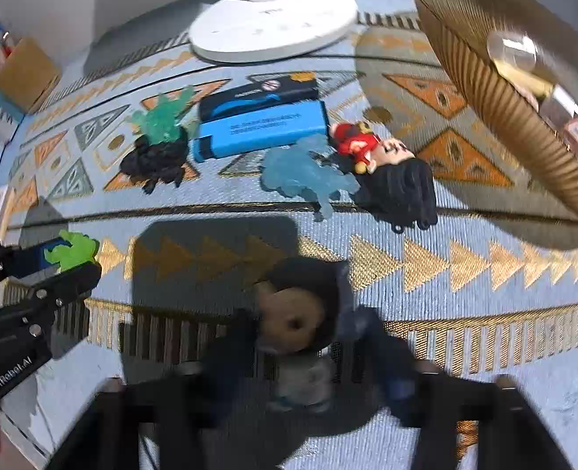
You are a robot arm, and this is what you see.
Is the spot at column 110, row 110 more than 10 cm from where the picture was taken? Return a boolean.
True
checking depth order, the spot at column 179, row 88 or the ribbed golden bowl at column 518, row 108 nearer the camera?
The ribbed golden bowl at column 518, row 108
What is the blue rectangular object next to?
It is next to a black rectangular object of similar shape.
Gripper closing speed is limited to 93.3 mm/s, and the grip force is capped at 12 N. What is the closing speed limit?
93.3 mm/s
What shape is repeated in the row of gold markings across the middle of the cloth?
Triangles
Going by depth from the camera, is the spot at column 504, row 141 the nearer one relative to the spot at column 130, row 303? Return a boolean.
True
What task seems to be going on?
Picking up small toy figures
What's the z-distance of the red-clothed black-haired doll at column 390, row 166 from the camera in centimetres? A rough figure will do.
Approximately 11 cm
